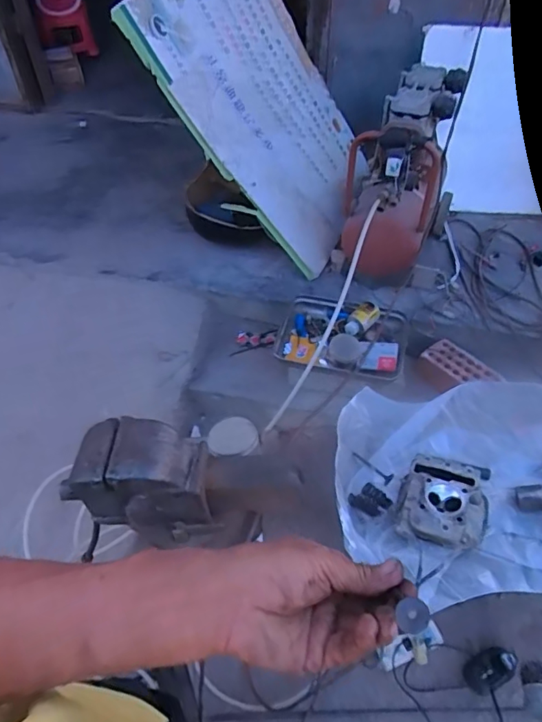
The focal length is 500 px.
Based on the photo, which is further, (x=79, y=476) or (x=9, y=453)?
(x=9, y=453)

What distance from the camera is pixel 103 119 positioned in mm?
2258

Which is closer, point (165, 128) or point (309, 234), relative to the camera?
point (309, 234)

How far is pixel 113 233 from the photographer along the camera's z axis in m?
1.733

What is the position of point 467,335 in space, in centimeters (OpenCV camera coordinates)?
(56.6, -7.4, 145.4)

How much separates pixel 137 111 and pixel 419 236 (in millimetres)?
1544

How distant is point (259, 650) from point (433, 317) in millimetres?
1272

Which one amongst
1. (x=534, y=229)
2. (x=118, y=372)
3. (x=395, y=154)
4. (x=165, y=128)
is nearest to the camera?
(x=395, y=154)

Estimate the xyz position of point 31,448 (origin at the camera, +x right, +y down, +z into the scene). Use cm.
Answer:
(-68.9, 25.3, 145.5)

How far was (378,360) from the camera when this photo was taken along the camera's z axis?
1.363 meters

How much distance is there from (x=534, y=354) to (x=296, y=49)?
3.977 feet

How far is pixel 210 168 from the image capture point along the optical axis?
1696 millimetres

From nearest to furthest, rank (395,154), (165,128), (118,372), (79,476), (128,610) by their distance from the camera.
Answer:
(128,610) → (79,476) → (395,154) → (118,372) → (165,128)

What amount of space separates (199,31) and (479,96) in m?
0.987

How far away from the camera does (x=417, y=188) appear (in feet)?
4.610

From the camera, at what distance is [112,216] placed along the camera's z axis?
70.88 inches

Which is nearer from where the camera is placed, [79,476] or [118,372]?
[79,476]

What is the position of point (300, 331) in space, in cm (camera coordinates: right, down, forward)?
(8.6, -8.4, 145.6)

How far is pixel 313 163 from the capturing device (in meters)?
1.648

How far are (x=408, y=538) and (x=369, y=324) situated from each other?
0.787 metres

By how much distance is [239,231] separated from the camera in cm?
159.5

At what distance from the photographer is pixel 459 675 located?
1165mm

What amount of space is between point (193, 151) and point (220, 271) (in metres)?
0.755
